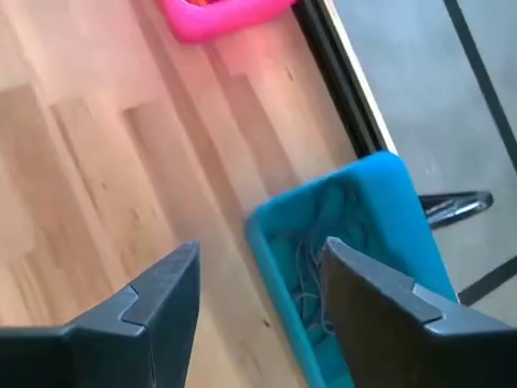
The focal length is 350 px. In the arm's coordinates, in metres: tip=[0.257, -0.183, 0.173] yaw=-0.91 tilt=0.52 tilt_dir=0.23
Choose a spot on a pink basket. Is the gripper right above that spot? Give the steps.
Pink basket: pixel (199, 22)
Going straight down, the gripper lands at: (192, 241)
Offset right in the image ≈ -0.005 m
Offset up in the image ≈ 0.157 m
Image right, in the arm's axes = (cos(yaw), sin(yaw)) = (cos(-0.91), sin(-0.91)) = (0.614, -0.790)
Image up, in the arm's axes = (-sin(yaw), cos(yaw)) = (0.790, 0.614)
Move = offset right × image right + offset up × image up = -0.005 × (0.614, -0.790) + 0.157 × (0.790, 0.614) = (0.121, 0.100) m
Goal = tip + move = (0.257, -0.183) + (0.121, 0.100) = (0.378, -0.083) m
Length of the move = √(0.121² + 0.100²) = 0.157 m
Lined up (within 0.02 m)? 0.157 ≥ 0.02, so no
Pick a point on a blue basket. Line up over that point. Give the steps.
Blue basket: pixel (358, 205)
Going straight down, the gripper lands at: (192, 241)
Offset right in the image ≈ 0.151 m
Offset up in the image ≈ 0.032 m
Image right, in the arm's axes = (cos(yaw), sin(yaw)) = (cos(-0.91), sin(-0.91)) = (0.614, -0.790)
Image up, in the arm's axes = (-sin(yaw), cos(yaw)) = (0.790, 0.614)
Move = offset right × image right + offset up × image up = 0.151 × (0.614, -0.790) + 0.032 × (0.790, 0.614) = (0.118, -0.100) m
Goal = tip + move = (0.257, -0.183) + (0.118, -0.100) = (0.375, -0.283) m
Length of the move = √(0.118² + (-0.100)²) = 0.155 m
Lined up before moving (within 0.02 m)? 0.155 ≥ 0.02, so no
